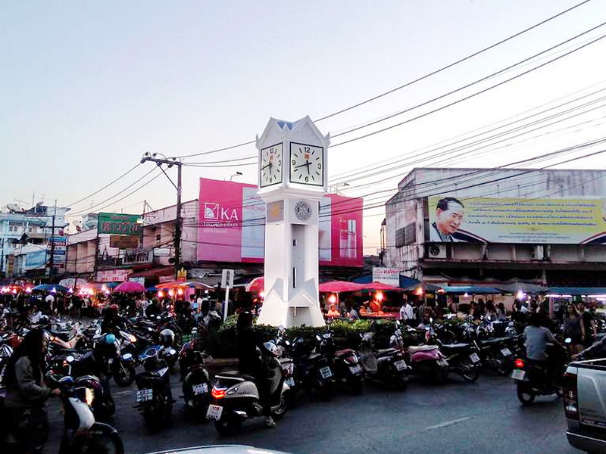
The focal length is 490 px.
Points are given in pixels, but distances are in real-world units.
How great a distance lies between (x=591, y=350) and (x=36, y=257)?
63.3m

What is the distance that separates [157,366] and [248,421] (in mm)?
1696

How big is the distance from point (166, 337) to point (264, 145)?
6435 millimetres

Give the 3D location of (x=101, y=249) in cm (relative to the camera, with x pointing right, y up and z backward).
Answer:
(-1993, -221, -4802)

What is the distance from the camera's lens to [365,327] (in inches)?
514

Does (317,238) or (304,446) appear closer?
(304,446)

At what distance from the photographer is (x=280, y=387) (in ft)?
25.0

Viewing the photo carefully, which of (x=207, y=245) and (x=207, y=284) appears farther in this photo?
(x=207, y=245)

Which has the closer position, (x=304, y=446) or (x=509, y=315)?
(x=304, y=446)

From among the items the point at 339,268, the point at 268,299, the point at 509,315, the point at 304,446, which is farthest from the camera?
the point at 339,268

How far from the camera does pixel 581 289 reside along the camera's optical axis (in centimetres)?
2871

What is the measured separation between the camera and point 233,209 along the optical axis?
121 feet

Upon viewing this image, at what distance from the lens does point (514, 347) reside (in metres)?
13.2

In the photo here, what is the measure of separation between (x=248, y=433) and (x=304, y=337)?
3624 millimetres

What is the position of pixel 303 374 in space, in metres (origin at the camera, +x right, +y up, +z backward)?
(0.00, -2.81, -9.38)

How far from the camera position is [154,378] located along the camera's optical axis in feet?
23.8

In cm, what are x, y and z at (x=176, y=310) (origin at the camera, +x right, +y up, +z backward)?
(-570, -376, -2193)

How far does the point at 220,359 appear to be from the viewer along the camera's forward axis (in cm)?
1100

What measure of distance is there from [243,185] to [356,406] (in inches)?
1180

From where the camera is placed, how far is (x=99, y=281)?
45.8 metres

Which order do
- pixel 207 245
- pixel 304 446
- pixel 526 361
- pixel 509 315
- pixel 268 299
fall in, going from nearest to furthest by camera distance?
1. pixel 304 446
2. pixel 526 361
3. pixel 268 299
4. pixel 509 315
5. pixel 207 245

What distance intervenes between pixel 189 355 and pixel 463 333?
8073mm

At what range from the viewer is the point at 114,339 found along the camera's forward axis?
9.00m
